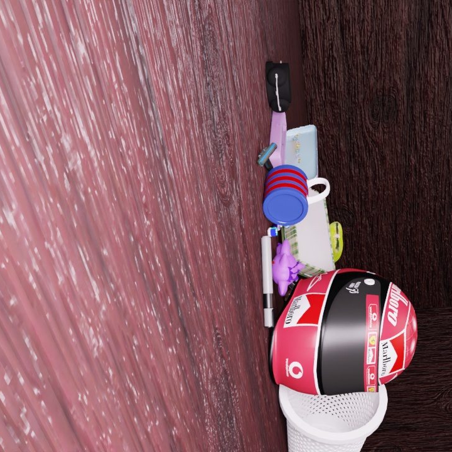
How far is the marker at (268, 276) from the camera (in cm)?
89.4
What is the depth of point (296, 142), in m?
1.127
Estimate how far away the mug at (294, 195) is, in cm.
97.2
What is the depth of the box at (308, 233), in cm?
119.9
